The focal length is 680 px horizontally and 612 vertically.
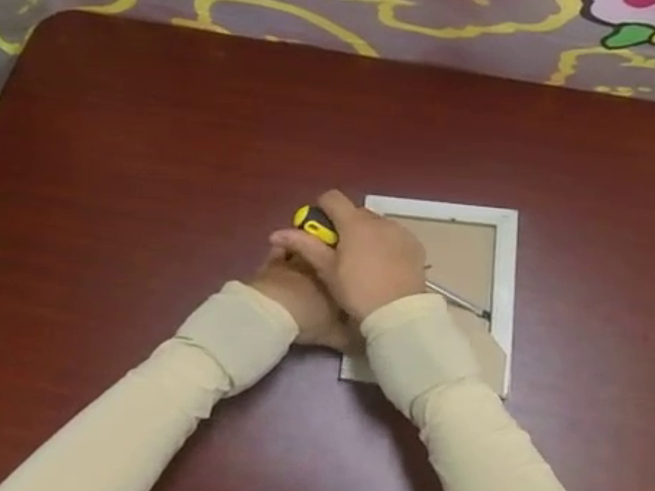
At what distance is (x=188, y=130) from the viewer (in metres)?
0.72

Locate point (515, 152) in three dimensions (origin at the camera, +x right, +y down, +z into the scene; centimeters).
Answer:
(19.5, -10.6, 70.2)

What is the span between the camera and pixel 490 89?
29.40 inches

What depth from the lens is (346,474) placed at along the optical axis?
0.57 m

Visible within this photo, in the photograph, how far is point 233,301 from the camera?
19.82 inches

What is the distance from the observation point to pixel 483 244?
0.63m

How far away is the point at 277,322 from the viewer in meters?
0.50

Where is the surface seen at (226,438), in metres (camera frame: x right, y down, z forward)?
(-0.086, 0.182, 0.582)

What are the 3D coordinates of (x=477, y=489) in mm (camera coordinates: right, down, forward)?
(92, 167, 421)

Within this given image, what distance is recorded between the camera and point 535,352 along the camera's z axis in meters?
0.62

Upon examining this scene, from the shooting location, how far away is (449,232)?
630 mm

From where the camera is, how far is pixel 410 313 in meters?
0.47
